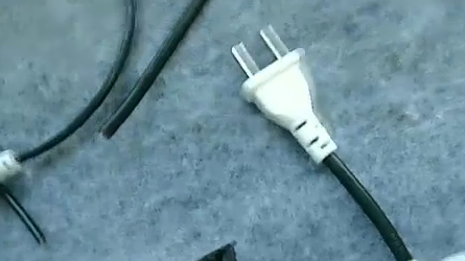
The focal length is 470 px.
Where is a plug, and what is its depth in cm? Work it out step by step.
Position in the image: (280, 90)
Edge pixels: (258, 106), (313, 87)
Size in the image = sqrt((313 - 258)^2 + (106 - 87)^2) = 58 px
Actual size: about 2.2 cm
Distance from the camera = focal length * actual size / size in the image = 470 * 2.2 / 58 = 17.8 cm
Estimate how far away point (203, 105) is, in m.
0.182
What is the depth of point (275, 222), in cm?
17.5
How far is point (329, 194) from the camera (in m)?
0.172
